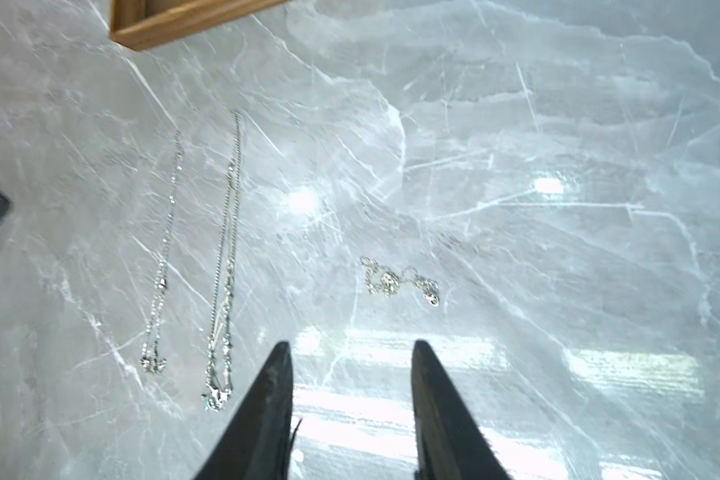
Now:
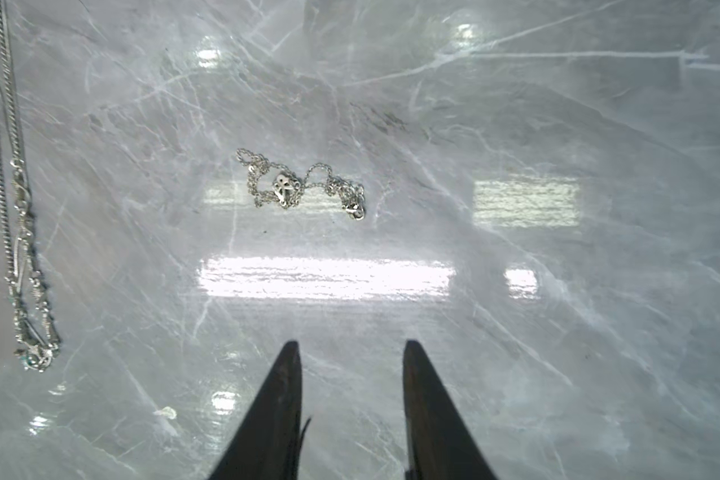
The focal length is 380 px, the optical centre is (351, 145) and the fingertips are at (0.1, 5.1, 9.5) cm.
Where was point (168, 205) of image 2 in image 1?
[315, 291]
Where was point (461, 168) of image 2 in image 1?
[499, 273]
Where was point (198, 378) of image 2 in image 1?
[321, 425]
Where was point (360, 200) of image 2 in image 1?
[435, 292]
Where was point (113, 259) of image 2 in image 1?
[276, 327]
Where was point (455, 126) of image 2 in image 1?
[493, 246]
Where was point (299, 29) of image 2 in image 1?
[399, 187]
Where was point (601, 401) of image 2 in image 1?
[627, 466]
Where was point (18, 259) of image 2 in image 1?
[217, 325]
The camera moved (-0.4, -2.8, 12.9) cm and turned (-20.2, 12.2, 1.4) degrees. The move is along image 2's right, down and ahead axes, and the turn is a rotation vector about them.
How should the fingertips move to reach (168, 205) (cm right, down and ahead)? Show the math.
Match in image 1: (315, 291)
Lens distortion: small
Without the rotation = (315, 291) rotated by (20.2, -12.2, -1.4) degrees = (237, 155)
Disparity in x = 237 − 168 = 69 px
Pixels from centre = 237 − 351 = -114 px
Depth = (focal length × move right − pixels from centre × move ahead) ÷ disparity = (380 × (-0.4) − (-114) × 12.9) ÷ 69 = (-152 − (-1470.6)) ÷ 69 = 1318.6 ÷ 69 = 19.1 cm
Right of the camera ≈ -9.2 cm
Down from the camera ≈ 2.8 cm
Offset = (right, down, depth) − fingertips = (-9.2, 2.8, 19.1) − (0.1, 5.1, 9.5) = (-9.3, -2.3, 9.6) cm
If I closed now, would that point be between the fingertips? no
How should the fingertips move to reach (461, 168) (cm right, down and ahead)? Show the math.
Match in image 1: (499, 273)
Lens distortion: small
Without the rotation = (499, 273) rotated by (20.2, -12.2, -1.4) degrees = (407, 129)
Disparity in x = 407 − 461 = -54 px
Pixels from centre = 407 − 351 = 56 px
Depth = (focal length × move right − pixels from centre × move ahead) ÷ disparity = (380 × (-0.4) − 56 × 12.9) ÷ (-54) = (-152 − 722.4) ÷ (-54) = -874.4 ÷ (-54) = 16.2 cm
Right of the camera = (x − centre x) × depth ÷ focal length = (461 − 351) × 16.2 ÷ 380 = 4.7 cm
Down from the camera = (y − centre y) × depth ÷ focal length = (168 − 145) × 16.2 ÷ 380 = 1.0 cm
Offset = (right, down, depth) − fingertips = (4.7, 1.0, 16.2) − (0.1, 5.1, 9.5) = (4.6, -4.1, 6.7) cm
If I closed now, would that point be between the fingertips? no
